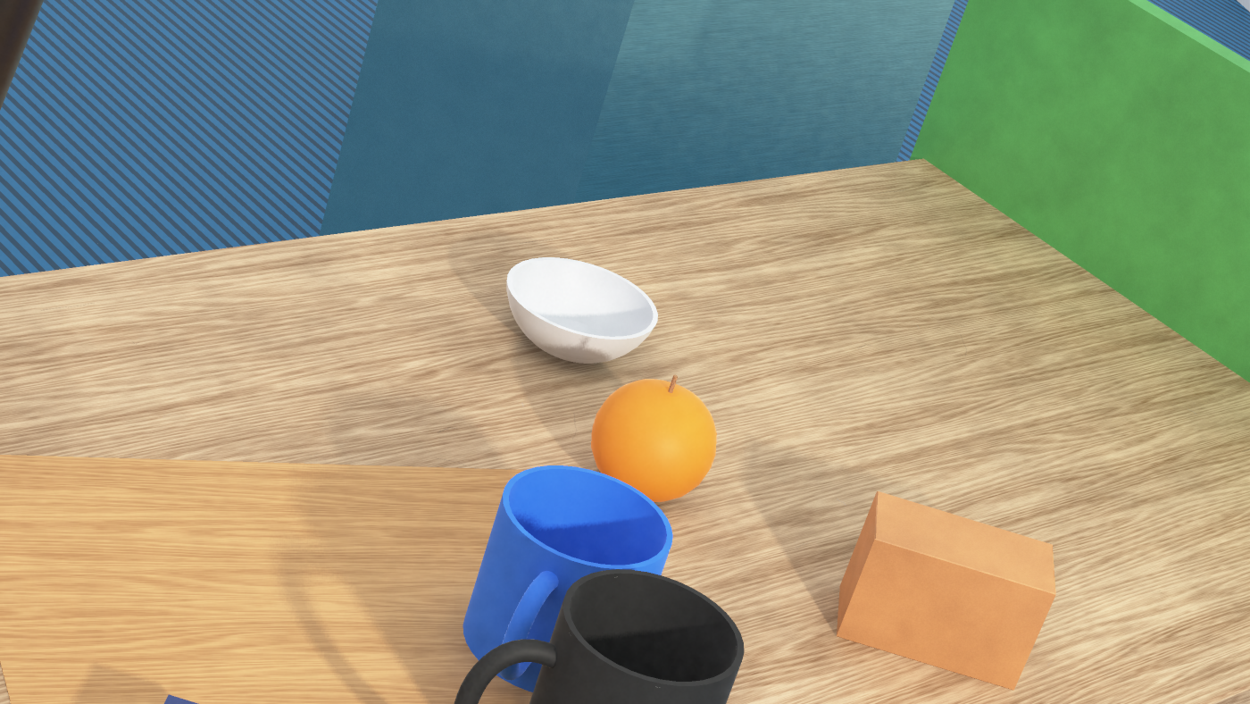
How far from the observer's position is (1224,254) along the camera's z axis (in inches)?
69.02

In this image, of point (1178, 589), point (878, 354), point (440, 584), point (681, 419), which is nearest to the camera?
point (440, 584)

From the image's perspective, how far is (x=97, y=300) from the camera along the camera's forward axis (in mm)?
1418

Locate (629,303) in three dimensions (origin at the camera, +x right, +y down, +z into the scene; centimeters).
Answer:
(0.2, -2.9, 154.2)

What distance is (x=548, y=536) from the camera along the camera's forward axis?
126.8 centimetres

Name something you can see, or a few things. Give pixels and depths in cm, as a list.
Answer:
- block (945,590): 131.3 cm

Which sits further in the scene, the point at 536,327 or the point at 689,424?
the point at 536,327

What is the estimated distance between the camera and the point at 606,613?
113.9cm

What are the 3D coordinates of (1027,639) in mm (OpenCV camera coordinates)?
(209, 149, 1320)

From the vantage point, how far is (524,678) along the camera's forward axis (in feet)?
3.983

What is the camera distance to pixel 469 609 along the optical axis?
1.239 meters

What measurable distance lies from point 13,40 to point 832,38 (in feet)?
5.638

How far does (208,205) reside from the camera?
358.8 cm

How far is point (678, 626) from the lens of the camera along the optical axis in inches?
44.93

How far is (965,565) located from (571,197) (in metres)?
1.305

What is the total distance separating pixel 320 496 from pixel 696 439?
205 mm

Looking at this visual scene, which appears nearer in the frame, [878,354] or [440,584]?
[440,584]

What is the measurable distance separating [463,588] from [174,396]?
0.201 metres
